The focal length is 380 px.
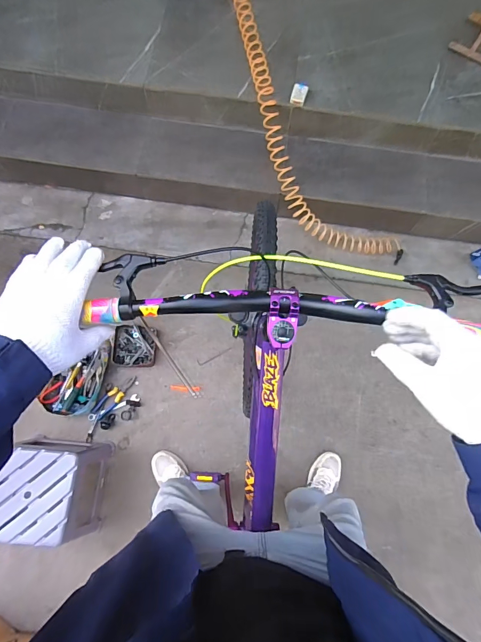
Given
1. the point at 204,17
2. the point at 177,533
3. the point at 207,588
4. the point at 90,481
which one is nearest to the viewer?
the point at 207,588

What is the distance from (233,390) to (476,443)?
105.4cm

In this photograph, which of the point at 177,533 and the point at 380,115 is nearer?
the point at 177,533

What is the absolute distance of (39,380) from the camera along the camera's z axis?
41.9cm

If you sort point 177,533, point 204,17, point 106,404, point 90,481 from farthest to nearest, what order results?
point 204,17 → point 106,404 → point 90,481 → point 177,533

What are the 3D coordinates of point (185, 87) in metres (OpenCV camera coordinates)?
(-0.213, -0.912, 1.472)

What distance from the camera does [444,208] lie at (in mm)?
1566

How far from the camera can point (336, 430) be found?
1.397 metres

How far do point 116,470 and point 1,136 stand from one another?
53.53 inches

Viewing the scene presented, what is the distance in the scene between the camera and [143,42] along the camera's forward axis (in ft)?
4.858

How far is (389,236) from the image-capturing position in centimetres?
156.5

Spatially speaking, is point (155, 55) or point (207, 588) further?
point (155, 55)

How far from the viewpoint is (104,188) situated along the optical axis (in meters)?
1.564

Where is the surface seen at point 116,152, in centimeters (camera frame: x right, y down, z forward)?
(-50.2, -68.4, 153.3)

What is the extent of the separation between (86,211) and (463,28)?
1.730 meters

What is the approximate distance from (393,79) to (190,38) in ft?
2.688

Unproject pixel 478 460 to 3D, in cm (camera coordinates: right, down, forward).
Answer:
(23.4, 13.7, 37.0)

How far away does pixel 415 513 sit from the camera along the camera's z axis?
1.279 m

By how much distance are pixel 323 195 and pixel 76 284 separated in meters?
1.354

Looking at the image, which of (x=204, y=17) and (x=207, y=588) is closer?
(x=207, y=588)

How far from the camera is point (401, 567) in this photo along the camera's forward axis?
48.72 inches

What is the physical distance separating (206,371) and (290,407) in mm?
345

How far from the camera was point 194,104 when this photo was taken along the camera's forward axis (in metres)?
1.485
